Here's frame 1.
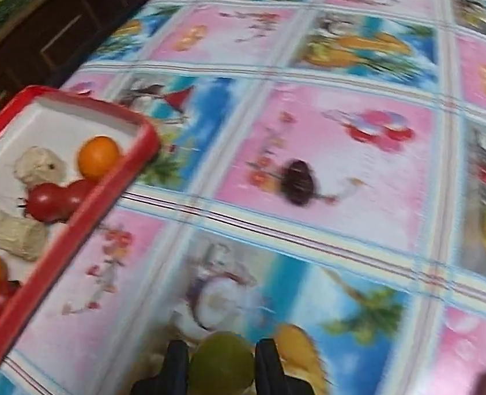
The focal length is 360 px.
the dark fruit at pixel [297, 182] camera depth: 19.8 centimeters.
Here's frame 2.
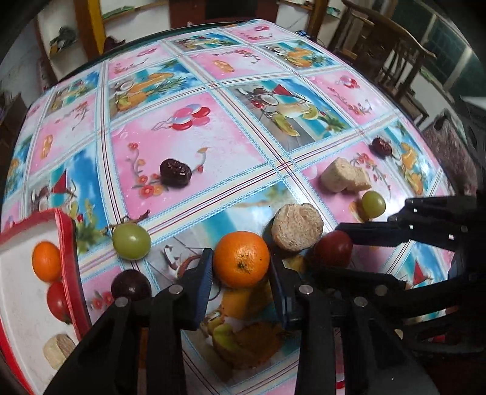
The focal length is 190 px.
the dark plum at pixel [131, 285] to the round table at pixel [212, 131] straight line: 14.9 centimeters.
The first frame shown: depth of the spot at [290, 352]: 15.8 centimeters.
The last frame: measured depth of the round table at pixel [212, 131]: 17.0 centimeters.
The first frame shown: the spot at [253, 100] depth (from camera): 26.9 centimeters.
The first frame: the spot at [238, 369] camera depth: 12.2 centimeters.
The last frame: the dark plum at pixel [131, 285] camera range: 9.3 centimeters.
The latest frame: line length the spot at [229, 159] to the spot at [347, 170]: 10.3 centimeters.
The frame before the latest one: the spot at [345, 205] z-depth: 19.9 centimeters.
